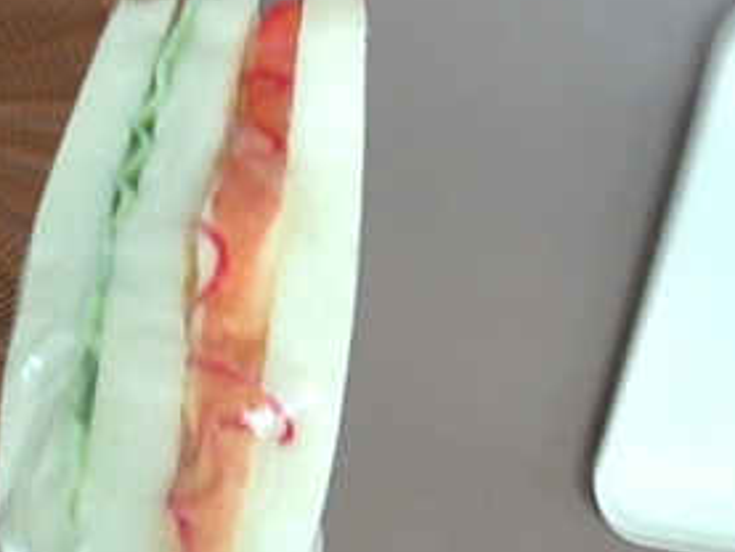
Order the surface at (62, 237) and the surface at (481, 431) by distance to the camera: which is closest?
The surface at (62, 237)
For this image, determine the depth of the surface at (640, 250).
482 mm
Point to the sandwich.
(210, 370)
